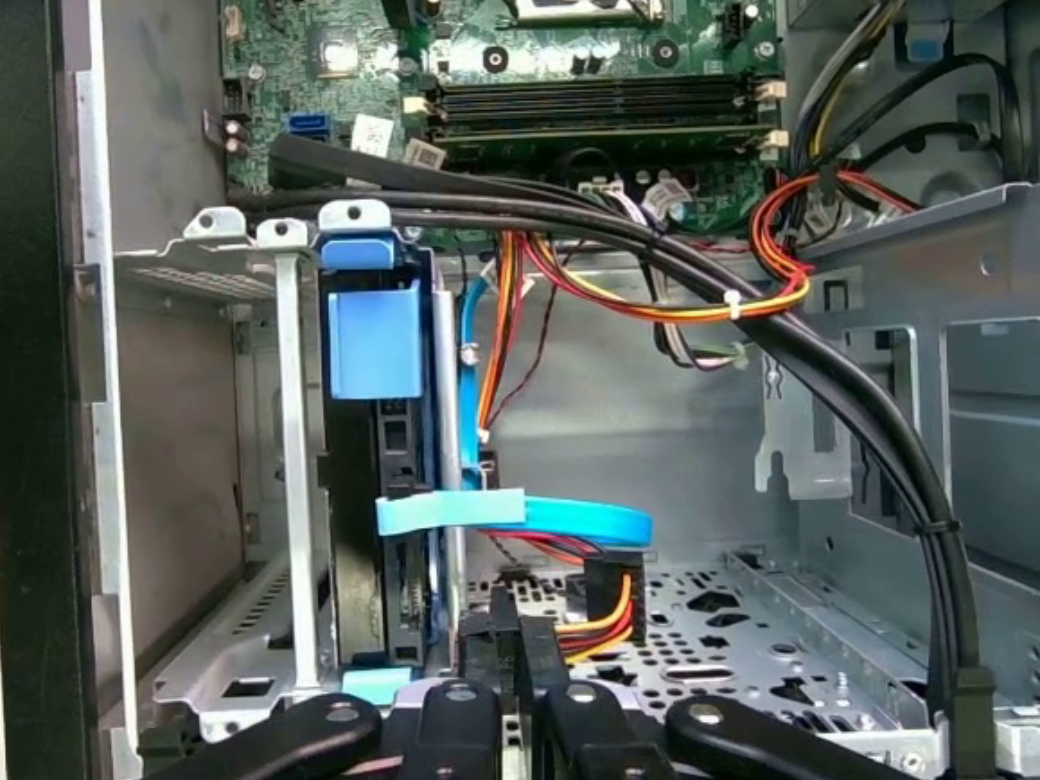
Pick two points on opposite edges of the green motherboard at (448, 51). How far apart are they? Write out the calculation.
Physical size ≈ 24.5 cm
Edges: (223, 58), (777, 42)
Size in pixels = √((777 - 223)² + (58 - 42)²) = 554 px
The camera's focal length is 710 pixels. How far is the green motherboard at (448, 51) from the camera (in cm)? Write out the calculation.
Depth = focal length × physical size / size in pixels = 710 × 24.5 / 554 = 31.4 cm
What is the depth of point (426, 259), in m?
0.186
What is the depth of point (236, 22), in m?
0.308
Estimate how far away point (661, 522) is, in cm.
32.8
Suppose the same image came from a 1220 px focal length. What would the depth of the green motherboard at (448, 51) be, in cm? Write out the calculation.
Depth = focal length × physical size / size in pixels = 1220 × 24.5 / 554 = 54.0 cm
